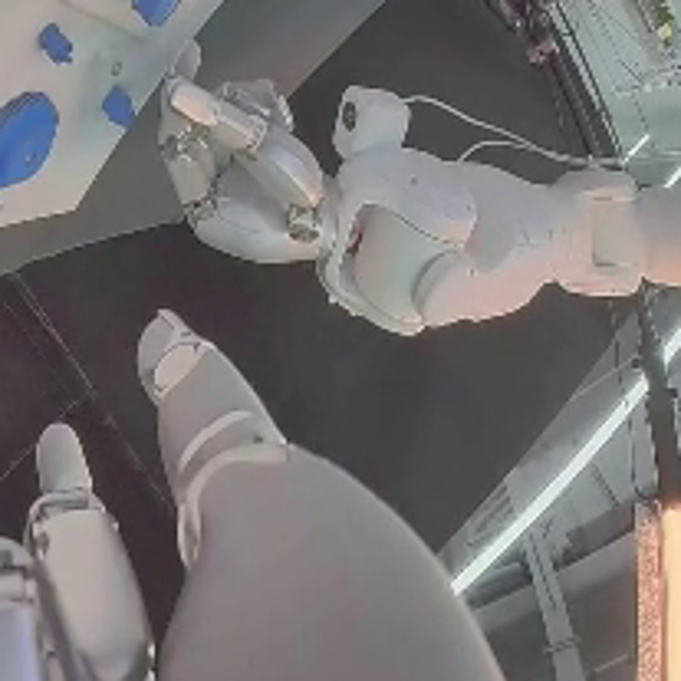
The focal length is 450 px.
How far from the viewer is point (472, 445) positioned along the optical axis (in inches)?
52.62

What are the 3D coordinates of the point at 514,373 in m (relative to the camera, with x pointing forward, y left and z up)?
(1.372, -0.536, -0.055)

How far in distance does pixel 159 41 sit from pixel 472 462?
1248 mm

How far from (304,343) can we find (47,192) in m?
0.819

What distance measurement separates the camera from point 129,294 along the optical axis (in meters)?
0.980

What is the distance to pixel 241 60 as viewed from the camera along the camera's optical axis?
19.22 inches

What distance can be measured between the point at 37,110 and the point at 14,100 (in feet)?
0.053

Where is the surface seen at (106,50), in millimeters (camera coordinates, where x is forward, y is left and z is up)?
(273, 145, 175)

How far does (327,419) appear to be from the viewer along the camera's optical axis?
1.180 meters

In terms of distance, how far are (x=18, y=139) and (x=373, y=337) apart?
1.011 m

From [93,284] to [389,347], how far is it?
757mm

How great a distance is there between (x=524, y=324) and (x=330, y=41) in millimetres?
940

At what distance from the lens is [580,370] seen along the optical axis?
1480mm

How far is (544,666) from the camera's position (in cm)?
237.7

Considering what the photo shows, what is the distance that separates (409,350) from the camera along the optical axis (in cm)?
123.7

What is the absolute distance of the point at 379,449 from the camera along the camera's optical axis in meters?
1.236

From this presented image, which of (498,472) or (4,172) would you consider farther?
(498,472)

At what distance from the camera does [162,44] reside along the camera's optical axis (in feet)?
1.046

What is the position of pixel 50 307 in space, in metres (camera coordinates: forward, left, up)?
(0.920, 0.671, 0.100)
